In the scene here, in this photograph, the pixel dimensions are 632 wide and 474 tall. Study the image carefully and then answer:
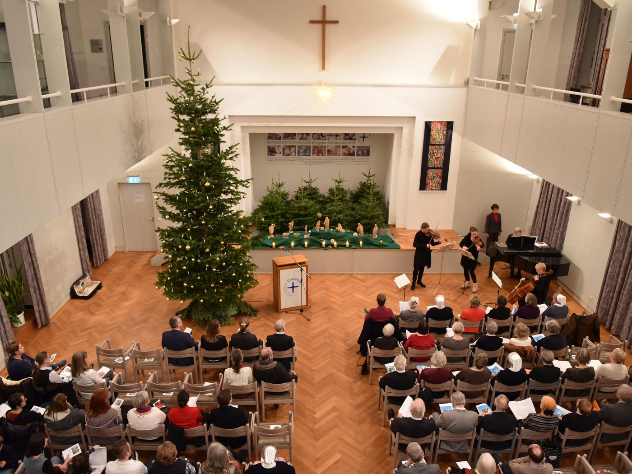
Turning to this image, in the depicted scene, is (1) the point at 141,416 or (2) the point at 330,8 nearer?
(1) the point at 141,416

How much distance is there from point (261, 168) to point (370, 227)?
3.89 m

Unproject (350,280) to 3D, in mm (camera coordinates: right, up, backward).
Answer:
(845, -1066, -11484)

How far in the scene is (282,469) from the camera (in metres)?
4.80

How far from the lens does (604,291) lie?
945cm

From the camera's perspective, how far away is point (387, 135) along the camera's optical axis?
13984 millimetres

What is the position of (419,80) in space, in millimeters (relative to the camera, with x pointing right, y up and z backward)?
(2729, 4150, -12422)

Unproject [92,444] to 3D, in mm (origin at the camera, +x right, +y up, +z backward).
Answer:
(-2663, -2480, -5602)

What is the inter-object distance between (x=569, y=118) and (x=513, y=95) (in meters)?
2.27

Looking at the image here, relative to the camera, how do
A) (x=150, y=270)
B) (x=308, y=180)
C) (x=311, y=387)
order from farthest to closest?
(x=308, y=180)
(x=150, y=270)
(x=311, y=387)

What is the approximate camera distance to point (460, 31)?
12055mm

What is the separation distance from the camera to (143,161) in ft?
40.0

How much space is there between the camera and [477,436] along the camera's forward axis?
564cm

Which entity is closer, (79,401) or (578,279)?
(79,401)

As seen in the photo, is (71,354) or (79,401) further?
(71,354)

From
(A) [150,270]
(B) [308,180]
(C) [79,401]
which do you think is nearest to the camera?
(C) [79,401]

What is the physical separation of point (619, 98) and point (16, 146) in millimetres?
7595

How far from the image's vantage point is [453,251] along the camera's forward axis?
11711mm

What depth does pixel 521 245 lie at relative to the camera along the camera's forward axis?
10805 millimetres

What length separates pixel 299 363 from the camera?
8125 millimetres

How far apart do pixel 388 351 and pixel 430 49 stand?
27.9ft

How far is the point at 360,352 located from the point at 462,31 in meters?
8.74

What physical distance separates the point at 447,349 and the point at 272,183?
8.60 meters
